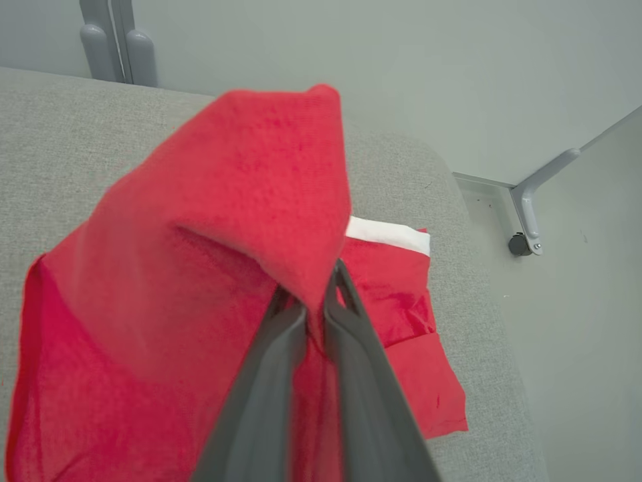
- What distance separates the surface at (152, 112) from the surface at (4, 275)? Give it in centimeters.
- Just about 18.5cm.
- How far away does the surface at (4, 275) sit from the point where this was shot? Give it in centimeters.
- The surface at (4, 275) sits about 19.7cm away.
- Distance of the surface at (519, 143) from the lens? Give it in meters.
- Depth: 0.816m.
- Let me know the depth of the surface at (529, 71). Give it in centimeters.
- Roughly 64.0cm.
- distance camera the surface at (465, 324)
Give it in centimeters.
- Depth: 29.8cm.
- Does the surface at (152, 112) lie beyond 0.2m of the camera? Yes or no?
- yes
